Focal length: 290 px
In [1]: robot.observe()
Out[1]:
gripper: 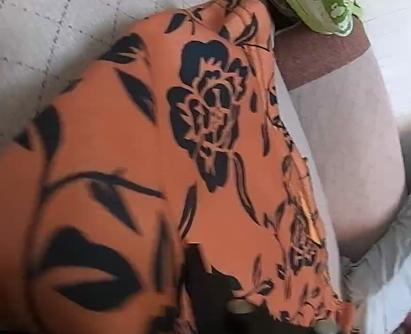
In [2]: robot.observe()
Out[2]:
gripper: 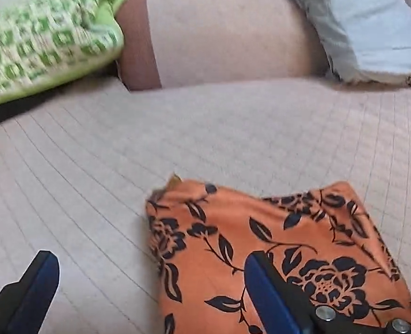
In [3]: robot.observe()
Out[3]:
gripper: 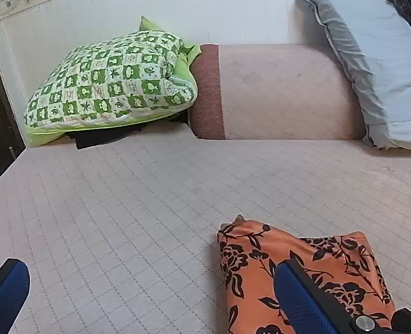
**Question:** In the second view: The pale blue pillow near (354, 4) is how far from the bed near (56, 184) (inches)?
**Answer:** About 28.1 inches.

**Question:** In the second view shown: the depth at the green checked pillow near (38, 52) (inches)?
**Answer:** About 19.2 inches.

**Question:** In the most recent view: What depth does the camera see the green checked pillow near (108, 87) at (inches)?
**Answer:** About 26.6 inches.

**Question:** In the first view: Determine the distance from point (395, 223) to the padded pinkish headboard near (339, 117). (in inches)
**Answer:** About 12.2 inches.

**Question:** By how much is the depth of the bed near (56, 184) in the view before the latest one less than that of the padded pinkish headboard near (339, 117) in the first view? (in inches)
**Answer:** 4.5 inches.

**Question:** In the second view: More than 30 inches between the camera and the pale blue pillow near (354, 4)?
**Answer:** Nope.

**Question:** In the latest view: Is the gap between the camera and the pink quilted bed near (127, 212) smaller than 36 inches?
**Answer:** Yep.

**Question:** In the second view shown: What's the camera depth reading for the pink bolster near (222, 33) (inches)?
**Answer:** About 24.9 inches.

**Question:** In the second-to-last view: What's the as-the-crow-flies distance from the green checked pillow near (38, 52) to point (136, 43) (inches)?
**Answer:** About 9.2 inches.

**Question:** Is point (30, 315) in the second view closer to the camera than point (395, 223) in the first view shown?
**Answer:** Yep.

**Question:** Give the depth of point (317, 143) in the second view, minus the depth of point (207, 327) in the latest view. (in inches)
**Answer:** 4.7 inches.

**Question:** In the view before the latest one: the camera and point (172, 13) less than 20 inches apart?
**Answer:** Nope.

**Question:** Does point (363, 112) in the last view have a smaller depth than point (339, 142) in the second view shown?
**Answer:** Nope.

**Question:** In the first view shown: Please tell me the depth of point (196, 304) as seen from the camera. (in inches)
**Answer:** About 3.2 inches.

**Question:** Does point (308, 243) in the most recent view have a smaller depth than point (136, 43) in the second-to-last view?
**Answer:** Yep.

